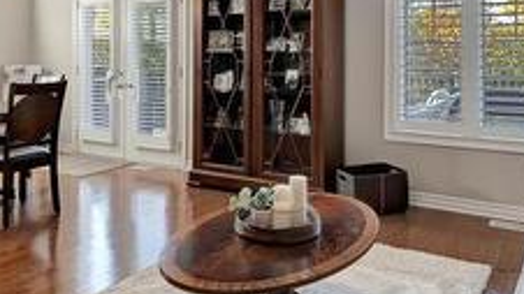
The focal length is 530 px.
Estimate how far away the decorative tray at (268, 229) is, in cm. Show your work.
Edges: (235, 229), (321, 226)
Actual size: about 30.6 cm
Size in pixels = sqrt((321 - 235)^2 + (229 - 226)^2) = 86 px
Distance = focal length * actual size / size in pixels = 530 * 30.6 / 86 = 188.6 cm
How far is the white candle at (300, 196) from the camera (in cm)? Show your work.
Edges: (297, 174), (300, 223)
Actual size: about 18.6 cm
Size in pixels = sqrt((300 - 297)^2 + (223 - 174)^2) = 49 px
Distance = focal length * actual size / size in pixels = 530 * 18.6 / 49 = 201.2 cm
